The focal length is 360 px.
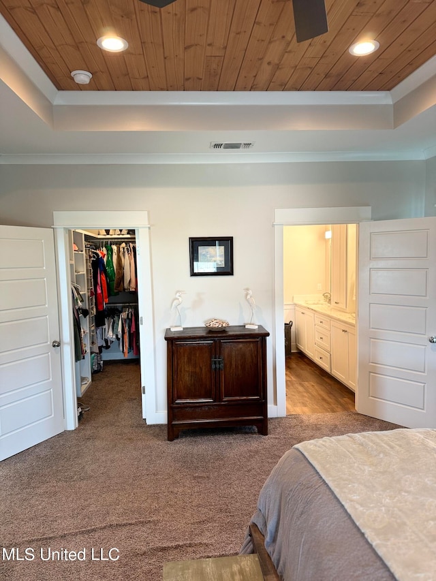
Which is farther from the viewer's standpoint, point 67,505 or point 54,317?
point 54,317

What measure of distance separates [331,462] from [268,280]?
230cm

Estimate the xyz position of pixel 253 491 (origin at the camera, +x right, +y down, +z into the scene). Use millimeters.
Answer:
(248, 1394, 2471)

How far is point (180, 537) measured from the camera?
81.0 inches

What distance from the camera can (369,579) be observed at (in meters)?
0.94

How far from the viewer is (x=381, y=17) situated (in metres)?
1.86

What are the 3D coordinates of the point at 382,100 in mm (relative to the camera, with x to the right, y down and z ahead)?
(1298, -1500, 2811)

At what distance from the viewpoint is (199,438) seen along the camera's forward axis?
128 inches

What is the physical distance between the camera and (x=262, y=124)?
2.76 meters

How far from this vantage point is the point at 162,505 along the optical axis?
235cm

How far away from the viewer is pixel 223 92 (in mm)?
2666

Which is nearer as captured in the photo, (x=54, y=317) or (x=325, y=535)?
(x=325, y=535)

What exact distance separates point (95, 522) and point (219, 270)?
2245 millimetres

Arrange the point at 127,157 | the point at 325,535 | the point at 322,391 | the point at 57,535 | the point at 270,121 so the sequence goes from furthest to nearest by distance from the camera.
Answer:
1. the point at 322,391
2. the point at 127,157
3. the point at 270,121
4. the point at 57,535
5. the point at 325,535

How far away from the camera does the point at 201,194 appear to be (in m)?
3.47

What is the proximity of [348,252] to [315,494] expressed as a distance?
12.9 ft

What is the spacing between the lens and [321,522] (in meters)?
1.18

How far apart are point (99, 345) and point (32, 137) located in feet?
11.4

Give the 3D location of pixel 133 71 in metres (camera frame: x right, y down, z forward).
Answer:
(-0.55, -1.43, 2.33)

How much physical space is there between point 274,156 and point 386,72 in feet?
3.87

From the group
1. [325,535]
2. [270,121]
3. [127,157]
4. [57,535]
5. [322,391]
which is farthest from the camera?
[322,391]

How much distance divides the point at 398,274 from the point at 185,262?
201 cm

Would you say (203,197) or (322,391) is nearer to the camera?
(203,197)
